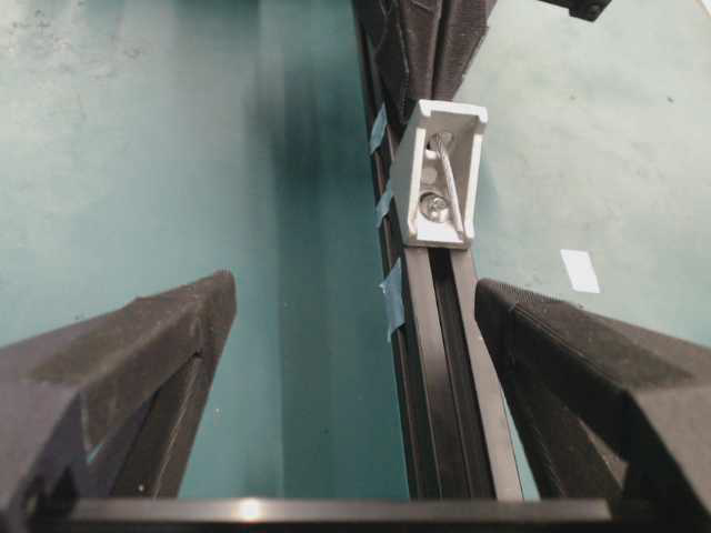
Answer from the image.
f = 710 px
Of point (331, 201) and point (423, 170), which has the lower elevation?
point (331, 201)

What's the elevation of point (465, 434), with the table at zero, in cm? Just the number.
3.5

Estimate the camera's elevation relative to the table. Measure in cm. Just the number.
17.6

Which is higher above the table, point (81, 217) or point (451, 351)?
point (451, 351)

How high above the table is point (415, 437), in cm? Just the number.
2.6

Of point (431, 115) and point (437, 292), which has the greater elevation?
point (431, 115)

